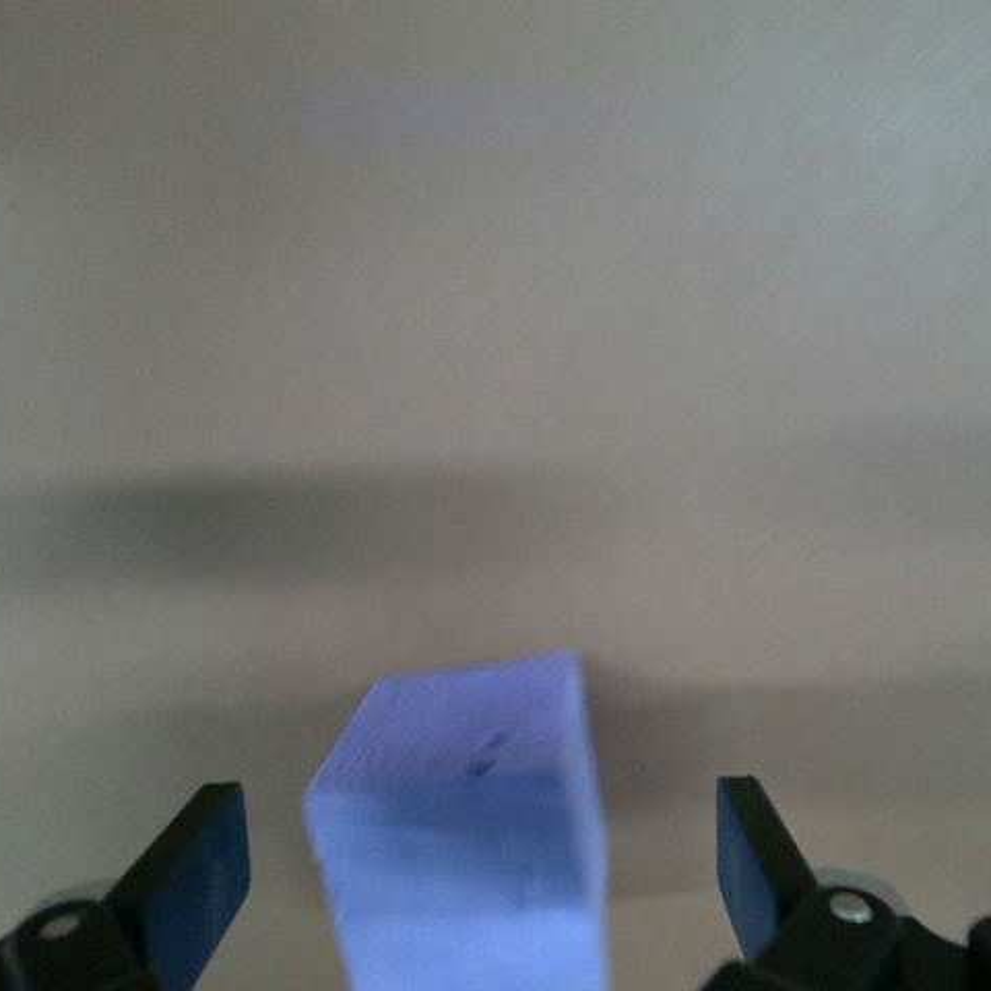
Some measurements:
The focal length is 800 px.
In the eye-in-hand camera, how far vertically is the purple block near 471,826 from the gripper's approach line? 0.2 inches down.
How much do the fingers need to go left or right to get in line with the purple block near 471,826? 0.1 inches left.
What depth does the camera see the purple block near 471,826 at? About 6.3 inches.
